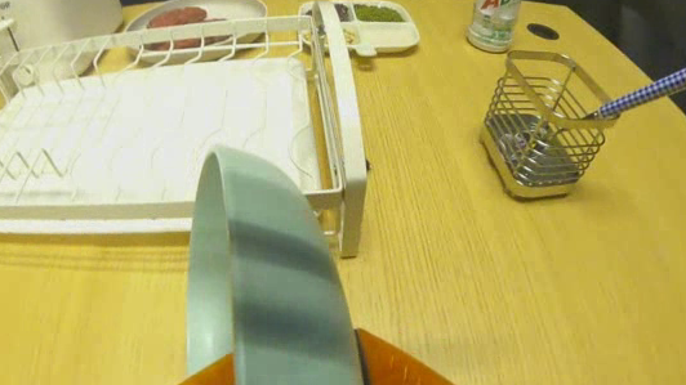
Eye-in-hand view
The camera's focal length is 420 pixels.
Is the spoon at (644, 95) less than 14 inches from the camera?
yes

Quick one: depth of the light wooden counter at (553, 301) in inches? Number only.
10.6

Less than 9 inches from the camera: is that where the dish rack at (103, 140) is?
no

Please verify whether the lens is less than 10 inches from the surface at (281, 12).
no

